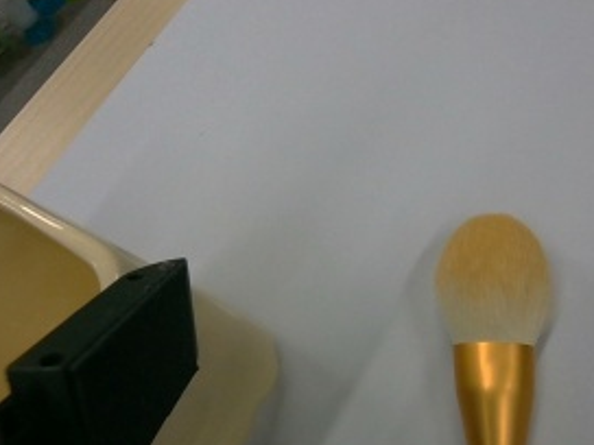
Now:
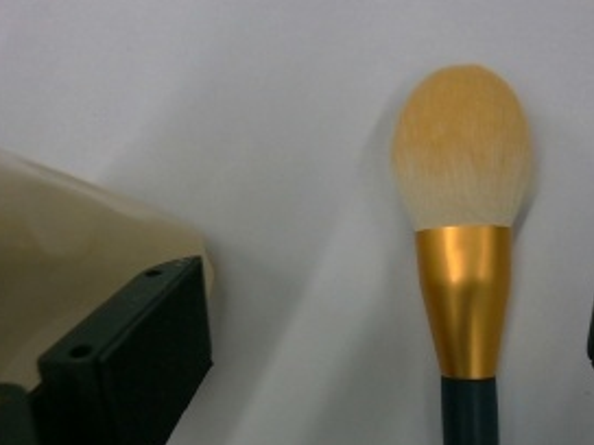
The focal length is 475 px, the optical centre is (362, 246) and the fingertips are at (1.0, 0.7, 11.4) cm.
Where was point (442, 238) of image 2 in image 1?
[476, 351]
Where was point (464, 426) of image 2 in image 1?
out of view
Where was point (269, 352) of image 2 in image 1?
[317, 443]
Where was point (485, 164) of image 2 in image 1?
[513, 293]
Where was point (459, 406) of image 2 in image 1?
out of view
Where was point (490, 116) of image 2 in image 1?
[517, 255]
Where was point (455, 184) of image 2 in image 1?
[488, 307]
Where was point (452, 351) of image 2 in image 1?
out of view
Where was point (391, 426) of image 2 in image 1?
out of view
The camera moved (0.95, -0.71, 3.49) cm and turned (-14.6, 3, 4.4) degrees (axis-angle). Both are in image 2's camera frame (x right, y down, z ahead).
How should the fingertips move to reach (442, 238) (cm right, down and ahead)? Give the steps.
In image 1: (476, 351)
Lens distortion: small
With the camera's turn undone = (476, 351) rotated by (14.6, -3, -4.4) degrees = (451, 220)
Parallax in y = 220 - 238 = -18 px
Pixels from centre = 220 - 246 = -26 px
Depth = (focal length * move down - pixels from centre * move ahead) / parallax = (475 * (-0.71) - (-26) * 3.49) / (-18) = (-337.25 - (-90.74)) / (-18) = -246.51 / (-18) = 13.7 cm
Right of the camera = (x - centre x) * depth / focal length = (442 - 362) * 13.7 / 475 = 2.3 cm
Down from the camera = (y - centre y) * depth / focal length = (238 - 246) * 13.7 / 475 = -0.2 cm
Offset = (right, down, depth) - fingertips = (2.3, -0.2, 13.7) - (1.0, 0.7, 11.4) = (1.3, -0.9, 2.3) cm
Between the fingers? no
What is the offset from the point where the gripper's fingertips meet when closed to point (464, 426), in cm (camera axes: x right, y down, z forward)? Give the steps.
In image 1: out of view, so can't triangulate
Estimated depth: about 14.1 cm
Right of the camera = (x - centre x) * depth / focal length = (464 - 362) * 14.1 / 475 = 3.0 cm
Down from the camera = (y - centre y) * depth / focal length = (426 - 246) * 14.1 / 475 = 5.3 cm
Offset = (right, down, depth) - fingertips = (3.0, 5.3, 14.1) - (1.0, 0.7, 11.4) = (2.0, 4.6, 2.7) cm
Between the fingers? no
